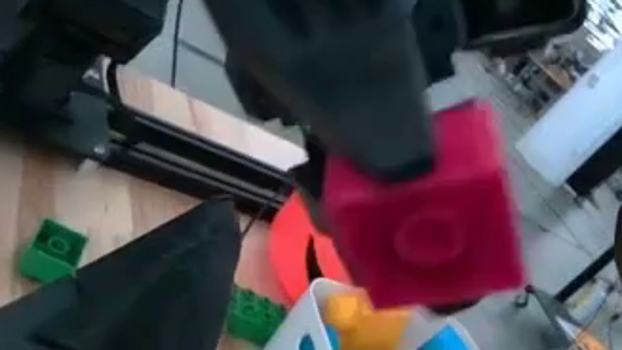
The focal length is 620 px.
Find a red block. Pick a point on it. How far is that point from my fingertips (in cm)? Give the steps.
Where the fingertips would meet: at (431, 226), depth ≈ 10.9 cm
Red block: at (423, 231), depth ≈ 11.2 cm
Ahead = object depth − fingertip depth = 11.2 − 10.9 = 0.3 cm
Right of the fingertips ≈ -0.1 cm
Down from the fingertips ≈ 0.1 cm
Distance = √(ahead² + right² + down²) = √(0.3² + (-0.1)² + 0.1²) = 0.3 cm
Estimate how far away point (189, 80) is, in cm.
301.2
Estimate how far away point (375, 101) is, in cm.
11.3
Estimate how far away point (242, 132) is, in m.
0.73
